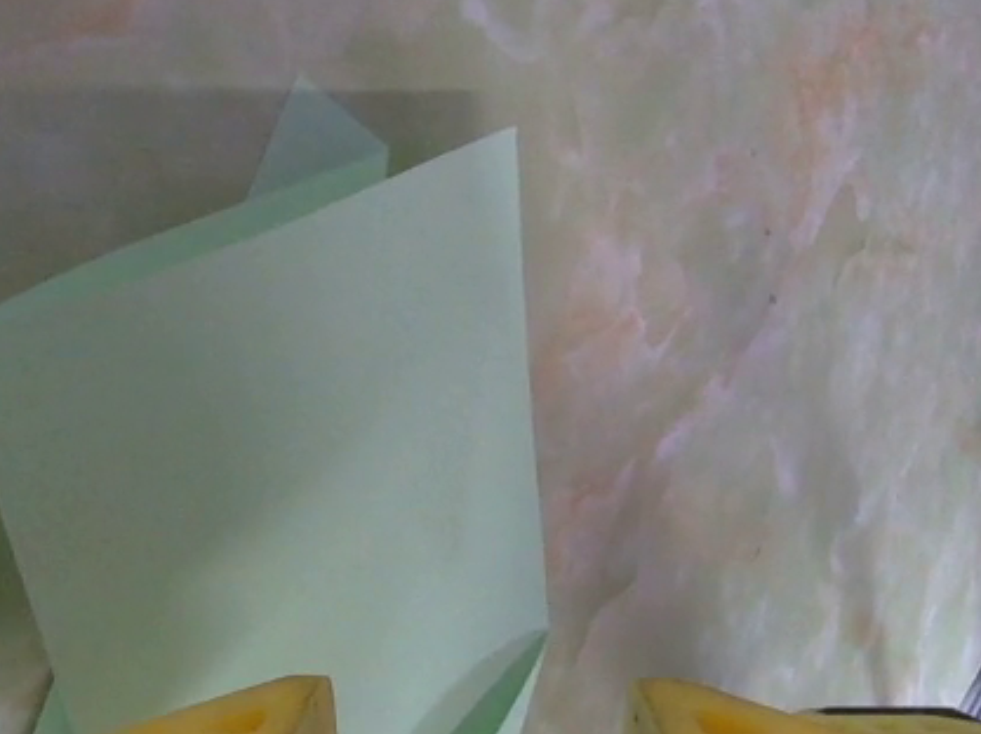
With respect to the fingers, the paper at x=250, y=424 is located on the left.
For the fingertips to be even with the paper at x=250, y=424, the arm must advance 0.037 meters.
